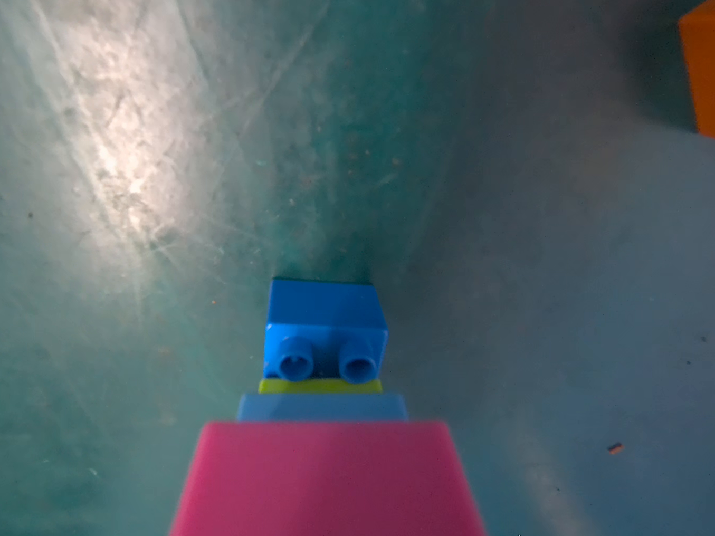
Prompt: From the camera's viewpoint, is the spot at pixel (614, 370) closer in than the spot at pixel (361, 15)?
Response: no

Prompt: From the camera's viewpoint, is the spot at pixel (337, 300) closer in than the spot at pixel (473, 329)?
Response: yes

Prompt: From the camera's viewpoint, is the spot at pixel (313, 11) closer in than the spot at pixel (500, 232)?
Response: yes

Prompt: Next, the distance between the spot at pixel (473, 329) and the spot at pixel (614, 370). Reply in plain English.
Response: 0.062 meters or so.

Prompt: From the camera, how far is the spot at pixel (210, 388)? Reply in plain English.
Response: That's 0.119 meters.

Prompt: If you stretched a string from the spot at pixel (500, 232) straight to the spot at pixel (337, 300), how long would it be? Reply in plain English.
Response: Close to 0.051 meters.

